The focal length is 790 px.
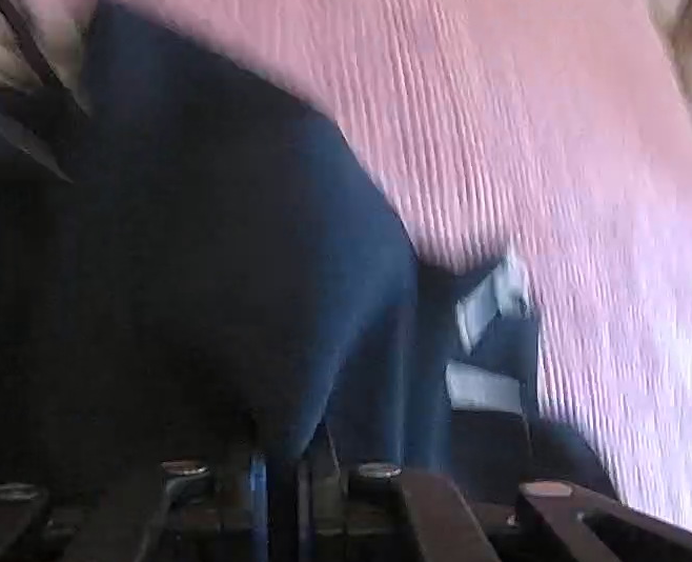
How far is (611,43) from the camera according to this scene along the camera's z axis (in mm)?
1023

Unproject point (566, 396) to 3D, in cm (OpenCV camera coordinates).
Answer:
(15.5, 8.1, 53.3)

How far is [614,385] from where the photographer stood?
0.601m

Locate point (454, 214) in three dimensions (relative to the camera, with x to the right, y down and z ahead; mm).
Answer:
(72, -43, 514)

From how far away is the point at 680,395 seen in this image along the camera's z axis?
70.9 cm

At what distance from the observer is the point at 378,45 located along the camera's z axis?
0.529 meters

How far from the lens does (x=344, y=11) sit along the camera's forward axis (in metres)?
0.516

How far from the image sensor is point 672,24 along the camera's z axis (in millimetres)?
1901

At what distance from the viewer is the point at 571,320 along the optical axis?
58.1 centimetres

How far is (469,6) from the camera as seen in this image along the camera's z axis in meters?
0.682

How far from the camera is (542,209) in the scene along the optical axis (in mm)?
619

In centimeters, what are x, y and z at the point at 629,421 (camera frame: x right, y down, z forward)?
(22.9, 11.3, 59.6)

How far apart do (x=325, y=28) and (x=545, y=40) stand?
0.402m
